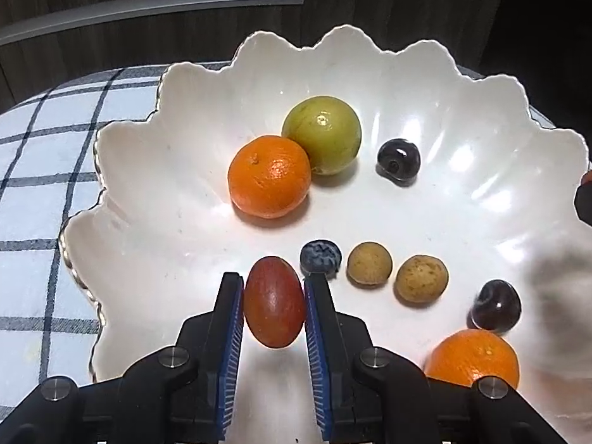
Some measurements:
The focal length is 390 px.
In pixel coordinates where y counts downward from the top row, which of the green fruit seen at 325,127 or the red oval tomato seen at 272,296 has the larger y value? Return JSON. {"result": "the red oval tomato"}
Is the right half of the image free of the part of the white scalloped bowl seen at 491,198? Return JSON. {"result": "no"}
